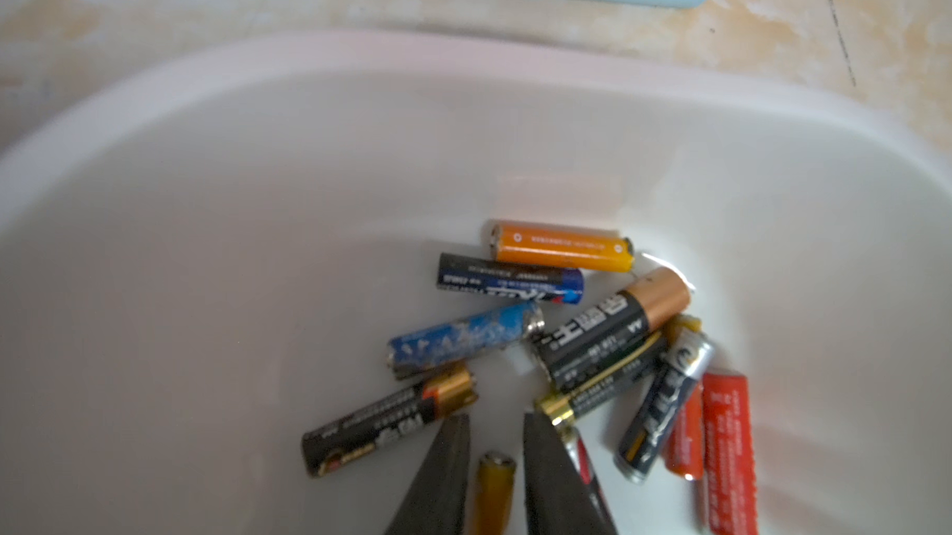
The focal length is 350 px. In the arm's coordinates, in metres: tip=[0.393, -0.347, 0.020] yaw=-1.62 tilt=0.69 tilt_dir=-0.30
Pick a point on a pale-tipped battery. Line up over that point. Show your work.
Pale-tipped battery: pixel (463, 339)
Where the gripper would land: (489, 424)
Gap right in the picture ≈ -0.009 m
Gap up in the picture ≈ 0.024 m
Picture right, in the arm's axes = (cos(yaw), sin(yaw)) = (cos(-1.62), sin(-1.62)) = (-0.049, -0.999)
Picture up, in the arm's axes = (-sin(yaw), cos(yaw)) = (0.999, -0.049)
Move = gap right × picture right + gap up × picture up = -0.009 × (-0.049, -0.999) + 0.024 × (0.999, -0.049) = (0.024, 0.008) m
Target = tip + move = (0.393, -0.347) + (0.024, 0.008) = (0.417, -0.339) m
Distance to move = √(0.024² + 0.008²) = 0.025 m
Lined up before moving (within 0.02 m)? 0.025 ≥ 0.02, so no
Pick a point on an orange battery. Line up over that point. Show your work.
Orange battery: pixel (522, 243)
Where the gripper would land: (489, 424)
Gap right in the picture ≈ 0.008 m
Gap up in the picture ≈ 0.048 m
Picture right, in the arm's axes = (cos(yaw), sin(yaw)) = (cos(-1.62), sin(-1.62)) = (-0.049, -0.999)
Picture up, in the arm's axes = (-sin(yaw), cos(yaw)) = (0.999, -0.049)
Move = gap right × picture right + gap up × picture up = 0.008 × (-0.049, -0.999) + 0.048 × (0.999, -0.049) = (0.048, -0.010) m
Target = tip + move = (0.393, -0.347) + (0.048, -0.010) = (0.441, -0.357) m
Distance to move = √(0.048² + (-0.010)²) = 0.049 m
Lined up before moving (within 0.02 m)? 0.049 ≥ 0.02, so no
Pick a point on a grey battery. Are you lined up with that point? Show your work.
Grey battery: pixel (529, 282)
Where the gripper would land: (489, 424)
Gap right in the picture ≈ 0.010 m
Gap up in the picture ≈ 0.038 m
Picture right, in the arm's axes = (cos(yaw), sin(yaw)) = (cos(-1.62), sin(-1.62)) = (-0.049, -0.999)
Picture up, in the arm's axes = (-sin(yaw), cos(yaw)) = (0.999, -0.049)
Move = gap right × picture right + gap up × picture up = 0.010 × (-0.049, -0.999) + 0.038 × (0.999, -0.049) = (0.037, -0.012) m
Target = tip + move = (0.393, -0.347) + (0.037, -0.012) = (0.430, -0.359) m
Distance to move = √(0.037² + (-0.012)²) = 0.039 m
Lined up (within 0.02 m)? 0.039 ≥ 0.02, so no
